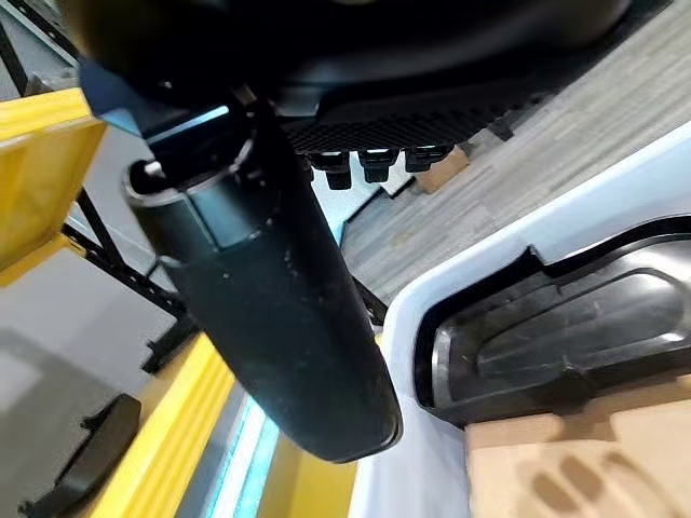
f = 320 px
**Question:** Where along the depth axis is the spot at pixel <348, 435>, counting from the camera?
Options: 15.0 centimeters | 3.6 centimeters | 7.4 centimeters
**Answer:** 7.4 centimeters

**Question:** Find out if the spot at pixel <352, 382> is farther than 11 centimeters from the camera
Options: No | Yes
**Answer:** No

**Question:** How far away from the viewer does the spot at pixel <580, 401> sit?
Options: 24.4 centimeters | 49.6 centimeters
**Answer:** 24.4 centimeters

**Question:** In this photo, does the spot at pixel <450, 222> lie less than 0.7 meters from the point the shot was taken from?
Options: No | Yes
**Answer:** No

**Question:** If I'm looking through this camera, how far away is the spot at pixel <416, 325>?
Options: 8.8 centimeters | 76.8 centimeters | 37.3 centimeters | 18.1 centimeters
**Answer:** 37.3 centimeters

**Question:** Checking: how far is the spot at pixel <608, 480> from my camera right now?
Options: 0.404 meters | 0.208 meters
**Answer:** 0.208 meters

